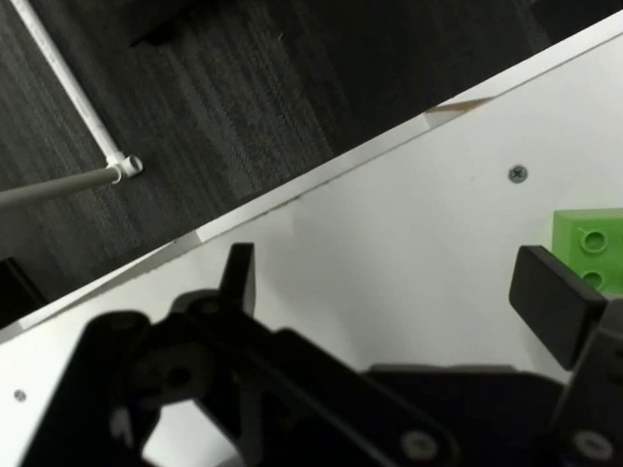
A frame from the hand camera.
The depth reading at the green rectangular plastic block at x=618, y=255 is nineteen centimetres.
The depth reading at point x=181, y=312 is eleven centimetres.
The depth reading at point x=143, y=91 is one hundred seven centimetres.
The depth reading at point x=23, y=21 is one hundred five centimetres.
